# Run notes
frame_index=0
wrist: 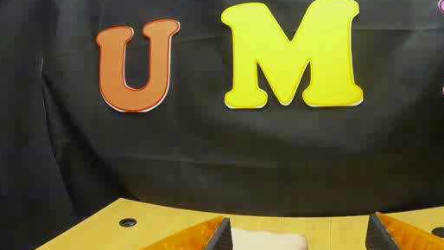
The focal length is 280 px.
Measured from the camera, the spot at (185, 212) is 74 centimeters away.
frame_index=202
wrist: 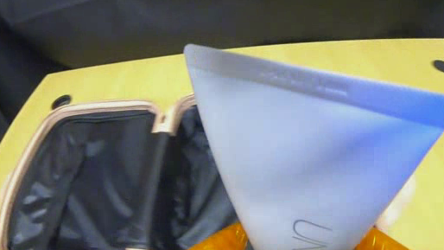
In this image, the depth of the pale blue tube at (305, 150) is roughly 6 centimeters.
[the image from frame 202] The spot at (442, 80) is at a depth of 41 centimeters.
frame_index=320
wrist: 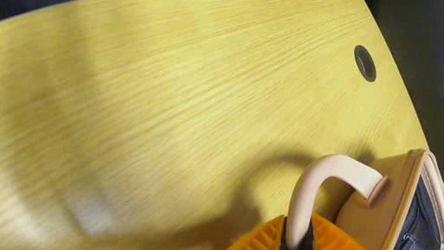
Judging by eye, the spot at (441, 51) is 29 centimeters from the camera.
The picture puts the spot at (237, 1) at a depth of 17 centimeters.
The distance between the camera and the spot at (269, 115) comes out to 16 centimeters.
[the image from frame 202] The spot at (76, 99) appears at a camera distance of 52 centimeters.
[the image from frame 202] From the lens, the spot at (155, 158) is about 30 centimeters away.
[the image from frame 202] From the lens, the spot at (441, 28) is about 46 centimeters away.
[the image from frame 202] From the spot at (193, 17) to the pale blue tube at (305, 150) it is 51 centimeters.
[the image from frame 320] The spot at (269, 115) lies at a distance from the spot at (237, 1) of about 9 centimeters.
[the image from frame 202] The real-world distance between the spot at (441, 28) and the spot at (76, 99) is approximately 86 centimeters.
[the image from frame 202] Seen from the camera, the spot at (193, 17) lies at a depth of 50 centimeters.
